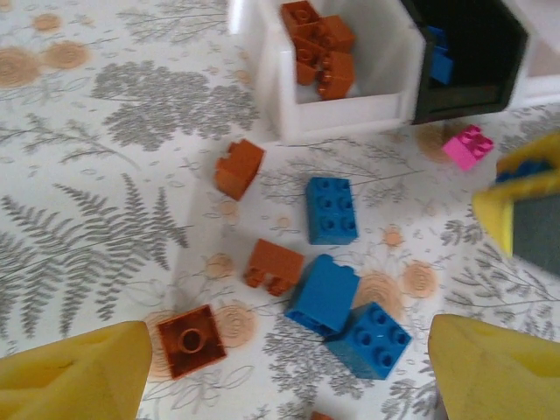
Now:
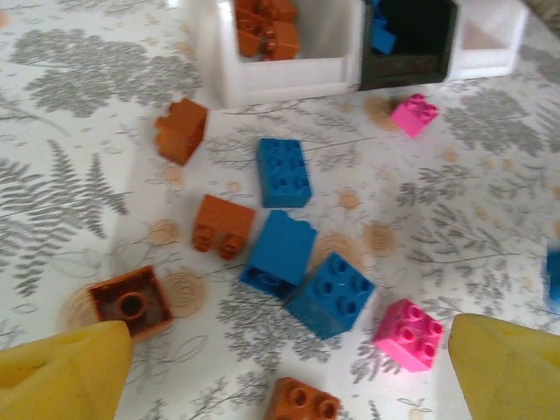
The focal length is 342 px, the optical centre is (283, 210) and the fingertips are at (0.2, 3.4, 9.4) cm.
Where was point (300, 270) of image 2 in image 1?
[341, 317]
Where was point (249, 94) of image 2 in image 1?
[304, 134]
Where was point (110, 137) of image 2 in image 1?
[174, 171]
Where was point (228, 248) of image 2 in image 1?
[276, 290]
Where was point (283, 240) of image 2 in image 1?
[328, 286]
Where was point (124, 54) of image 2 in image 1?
[188, 85]
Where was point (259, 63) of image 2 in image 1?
[315, 103]
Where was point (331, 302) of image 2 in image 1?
[368, 352]
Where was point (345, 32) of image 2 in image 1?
[402, 68]
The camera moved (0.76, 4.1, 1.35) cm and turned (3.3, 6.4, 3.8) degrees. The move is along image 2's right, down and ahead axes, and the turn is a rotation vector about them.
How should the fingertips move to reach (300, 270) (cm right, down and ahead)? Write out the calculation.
Same point in image 1: (341, 317)
Lens distortion: small
Corrected for the turn = (341, 317) rotated by (-3.3, -6.4, -3.8) degrees = (311, 335)
Disparity in y = 335 - 270 = 65 px
Pixels from centre = 335 - 210 = 125 px
Depth = (focal length · move down - pixels from centre · move ahead) / disparity = (342 · 4.1 - 125 · 1.35) / 65 = (1402.2 - 168.75) / 65 = 1233.45 / 65 = 19.0 cm
Right of the camera = (x - centre x) · depth / focal length = (300 - 283) · 19.0 / 342 = 0.9 cm
Down from the camera = (y - centre y) · depth / focal length = (270 - 210) · 19.0 / 342 = 3.3 cm
From the fingertips = (right, down, depth) - fingertips = (0.9, 3.3, 19.0) - (0.2, 3.4, 9.4) = (0.7, -0.1, 9.6) cm
Between the fingers? no
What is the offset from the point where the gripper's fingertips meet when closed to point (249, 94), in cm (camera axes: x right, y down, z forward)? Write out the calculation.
Same point in image 1: (304, 134)
Lens distortion: small
Corrected for the turn = (304, 134) rotated by (-3.3, -6.4, -3.8) degrees = (261, 154)
Disparity in y = 154 - 94 = 60 px
Pixels from centre = 154 - 210 = -56 px
Depth = (focal length · move down - pixels from centre · move ahead) / disparity = (342 · 4.1 - (-56) · 1.35) / 60 = (1402.2 - (-75.6)) / 60 = 1477.8 / 60 = 24.6 cm
Right of the camera = (x - centre x) · depth / focal length = (249 - 283) · 24.6 / 342 = -2.4 cm
Down from the camera = (y - centre y) · depth / focal length = (94 - 210) · 24.6 / 342 = -8.3 cm
From the fingertips = (right, down, depth) - fingertips = (-2.4, -8.3, 24.6) - (0.2, 3.4, 9.4) = (-2.6, -11.7, 15.2) cm
Between the fingers? no
